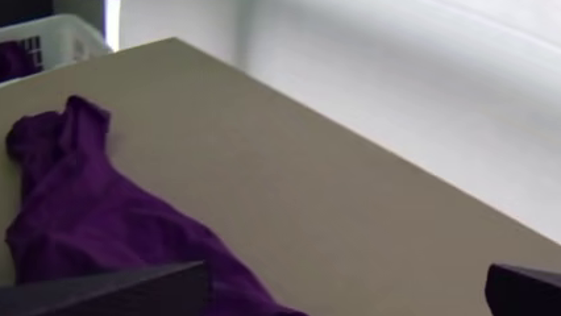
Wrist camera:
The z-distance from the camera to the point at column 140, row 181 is 514 mm.
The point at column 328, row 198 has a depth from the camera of 514 mm.
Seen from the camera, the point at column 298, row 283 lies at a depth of 404 mm.
